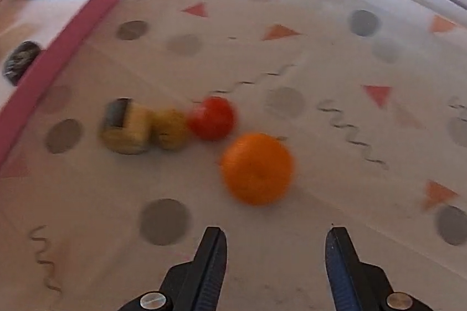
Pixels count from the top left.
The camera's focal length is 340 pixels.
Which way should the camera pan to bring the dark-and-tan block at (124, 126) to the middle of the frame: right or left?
Left.
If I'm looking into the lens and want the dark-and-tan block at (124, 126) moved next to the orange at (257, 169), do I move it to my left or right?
Left.
